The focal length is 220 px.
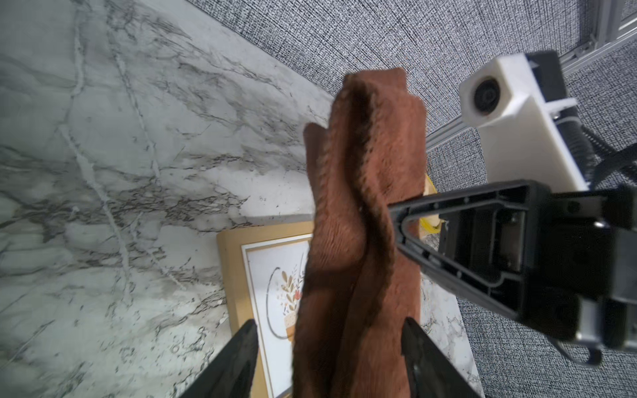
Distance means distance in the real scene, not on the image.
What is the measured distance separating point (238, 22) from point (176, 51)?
0.143 metres

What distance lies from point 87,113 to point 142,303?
0.541 ft

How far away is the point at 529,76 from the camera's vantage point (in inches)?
4.93

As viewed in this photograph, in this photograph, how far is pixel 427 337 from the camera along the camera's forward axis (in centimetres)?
7.2

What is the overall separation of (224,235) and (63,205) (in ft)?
0.390

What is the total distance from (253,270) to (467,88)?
24.5cm

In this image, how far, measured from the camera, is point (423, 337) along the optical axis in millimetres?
73

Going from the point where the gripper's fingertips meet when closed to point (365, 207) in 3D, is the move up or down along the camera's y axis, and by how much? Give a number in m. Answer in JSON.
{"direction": "up", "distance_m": 0.048}

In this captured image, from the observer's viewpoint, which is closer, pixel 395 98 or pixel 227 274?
pixel 395 98

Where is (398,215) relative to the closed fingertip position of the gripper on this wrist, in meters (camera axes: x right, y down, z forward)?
(0.036, -0.044, 0.011)

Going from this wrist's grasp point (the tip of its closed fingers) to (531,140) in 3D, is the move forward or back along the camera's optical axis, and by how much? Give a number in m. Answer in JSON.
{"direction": "forward", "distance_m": 0.032}

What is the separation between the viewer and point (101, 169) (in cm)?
19.4

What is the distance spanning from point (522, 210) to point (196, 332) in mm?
260

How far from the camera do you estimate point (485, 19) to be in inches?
18.34

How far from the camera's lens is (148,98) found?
23.7 cm

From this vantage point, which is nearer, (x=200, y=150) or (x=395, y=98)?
(x=395, y=98)

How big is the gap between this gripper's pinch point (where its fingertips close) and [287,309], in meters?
0.193

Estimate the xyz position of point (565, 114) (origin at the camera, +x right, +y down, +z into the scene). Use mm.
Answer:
(140, -47, 128)

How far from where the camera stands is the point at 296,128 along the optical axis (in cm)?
38.2

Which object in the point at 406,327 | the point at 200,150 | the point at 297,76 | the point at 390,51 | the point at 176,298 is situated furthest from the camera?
the point at 390,51

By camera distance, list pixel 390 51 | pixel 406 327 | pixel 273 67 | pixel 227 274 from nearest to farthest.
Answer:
pixel 406 327
pixel 227 274
pixel 273 67
pixel 390 51

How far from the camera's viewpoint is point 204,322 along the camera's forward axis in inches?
8.32

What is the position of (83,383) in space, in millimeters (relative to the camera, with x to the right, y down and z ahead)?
(-166, 118, 154)

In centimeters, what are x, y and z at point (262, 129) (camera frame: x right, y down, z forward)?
(-9.0, -9.8, 32.9)

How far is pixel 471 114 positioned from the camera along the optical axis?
5.72 inches

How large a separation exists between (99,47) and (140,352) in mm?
271
